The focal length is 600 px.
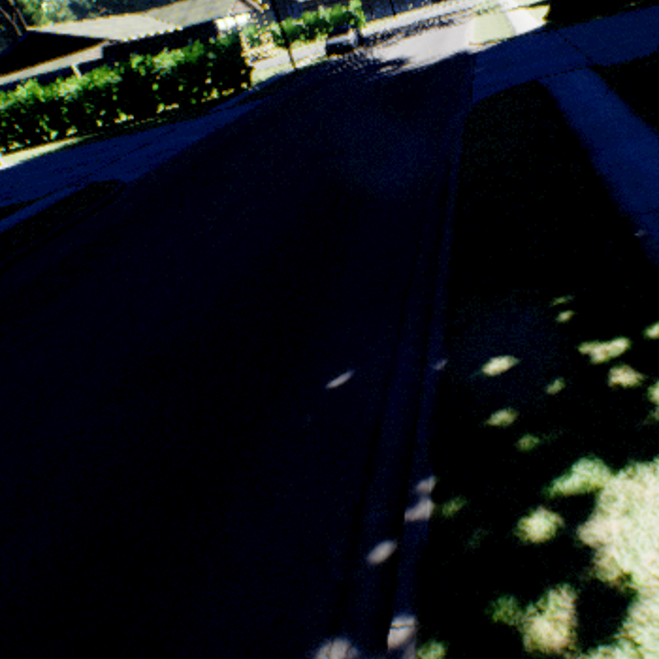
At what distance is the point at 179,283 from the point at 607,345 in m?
6.26

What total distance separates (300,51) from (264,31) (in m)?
15.1

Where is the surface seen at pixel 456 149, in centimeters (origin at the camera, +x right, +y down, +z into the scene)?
(230, -329, 1044)

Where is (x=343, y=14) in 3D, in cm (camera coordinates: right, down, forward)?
(134, -3392, 6131)

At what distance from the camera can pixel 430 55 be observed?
25.0 metres

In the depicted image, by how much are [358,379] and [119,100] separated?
33508 millimetres

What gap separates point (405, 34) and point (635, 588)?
140 ft

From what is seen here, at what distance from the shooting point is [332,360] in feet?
19.4

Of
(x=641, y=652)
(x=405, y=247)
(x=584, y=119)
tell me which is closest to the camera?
(x=641, y=652)

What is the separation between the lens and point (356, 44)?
38.2 meters

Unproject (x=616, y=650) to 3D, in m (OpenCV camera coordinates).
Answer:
(1.30, 1.43, 2.76)

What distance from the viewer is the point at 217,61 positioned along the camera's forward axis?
104 ft

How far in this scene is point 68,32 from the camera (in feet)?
148

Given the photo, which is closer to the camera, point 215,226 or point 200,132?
point 215,226

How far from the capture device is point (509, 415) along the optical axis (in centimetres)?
425

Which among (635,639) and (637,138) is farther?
(637,138)

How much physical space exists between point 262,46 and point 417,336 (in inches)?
2513

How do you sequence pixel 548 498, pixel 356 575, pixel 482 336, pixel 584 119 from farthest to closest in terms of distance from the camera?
pixel 584 119 > pixel 482 336 > pixel 356 575 > pixel 548 498

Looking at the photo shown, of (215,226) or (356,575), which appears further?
(215,226)

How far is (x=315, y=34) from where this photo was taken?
63.5 metres

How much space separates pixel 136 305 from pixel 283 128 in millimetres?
11060

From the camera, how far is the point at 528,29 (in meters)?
23.3

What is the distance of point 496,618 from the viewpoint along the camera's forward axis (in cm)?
311
